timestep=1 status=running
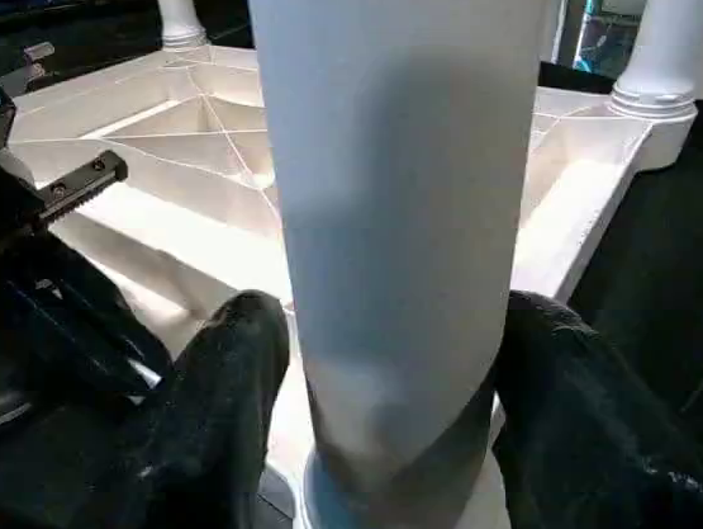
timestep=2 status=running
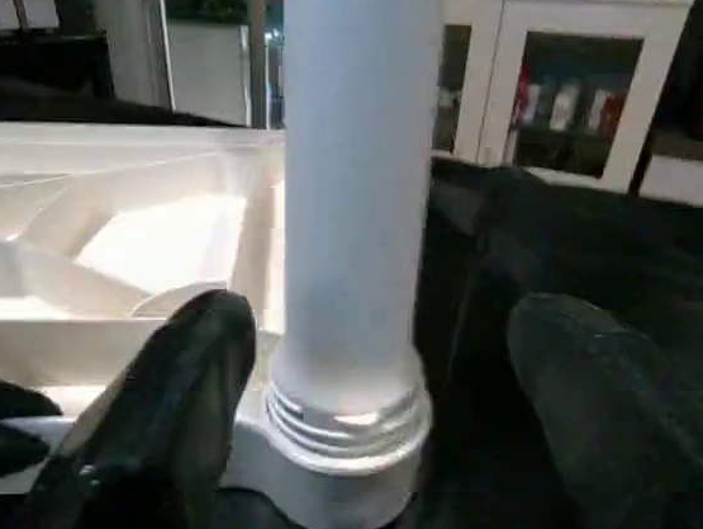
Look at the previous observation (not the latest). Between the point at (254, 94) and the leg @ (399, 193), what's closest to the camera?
leg @ (399, 193)
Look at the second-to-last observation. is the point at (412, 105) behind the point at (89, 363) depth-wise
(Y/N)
N
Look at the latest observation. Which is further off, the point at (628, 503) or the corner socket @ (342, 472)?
corner socket @ (342, 472)
